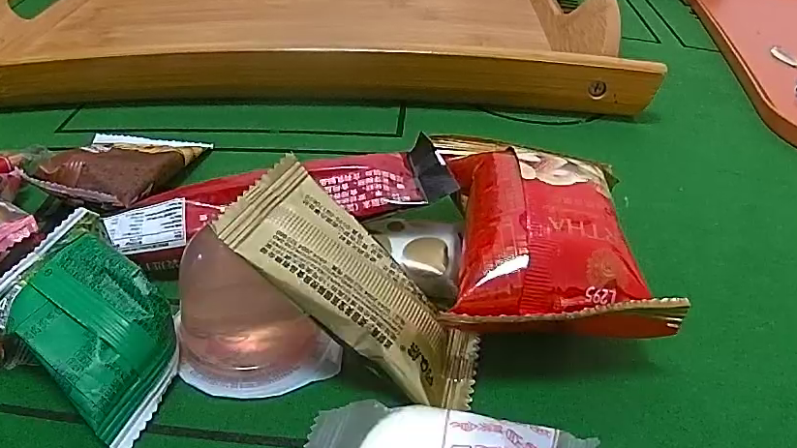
Query: Which way in the image should the red packet at (542, 244) be dragged so it ends up nearer the jelly cup, left or right? Format: JSON
Result: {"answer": "left"}
Query: Which way should I slide the crop box to centre the jelly cup, left or right? Format: JSON
Result: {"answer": "left"}
Query: If this photo were flipped top-to-bottom, on which side of centre would the red packet at (542, 244) be: left or right? Format: JSON
Result: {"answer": "right"}
